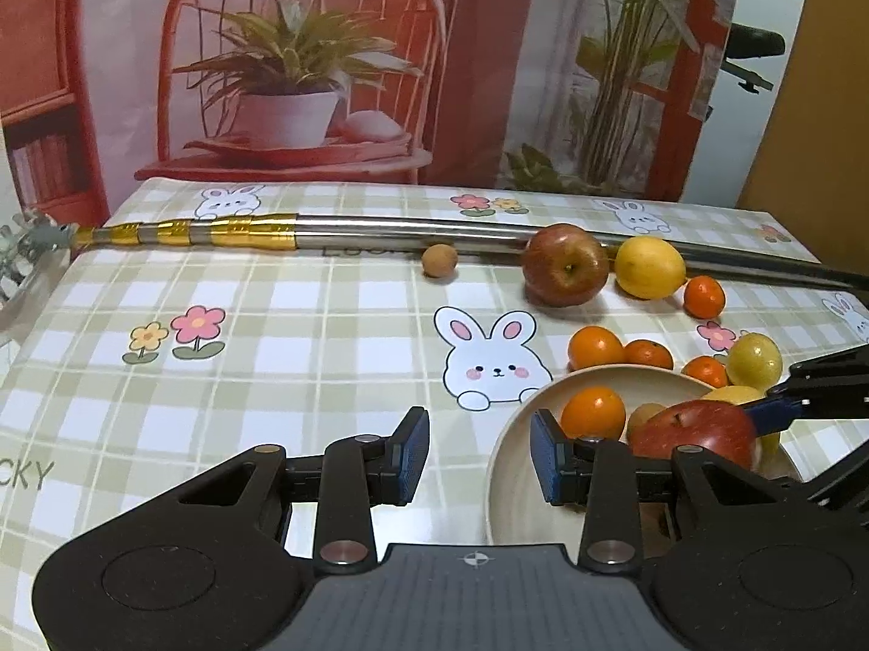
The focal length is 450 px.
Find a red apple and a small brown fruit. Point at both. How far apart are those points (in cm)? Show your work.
Red apple: pixel (565, 265), depth ≈ 30.3 cm
Small brown fruit: pixel (440, 260), depth ≈ 32.6 cm
Gap across the image ≈ 8.6 cm
Depth gap = 32.6 - 30.3 = 2.3 cm
Straight-line distance = sqrt(gap across the image^2 + depth gap^2) = sqrt(8.6^2 + 2.3^2) = 8.9 cm
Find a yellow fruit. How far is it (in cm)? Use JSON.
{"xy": [649, 268], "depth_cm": 33.0}
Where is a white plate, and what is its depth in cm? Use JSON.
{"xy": [518, 512], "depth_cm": 19.4}
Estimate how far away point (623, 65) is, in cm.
59.2
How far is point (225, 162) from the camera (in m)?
0.543
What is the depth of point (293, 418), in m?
0.222
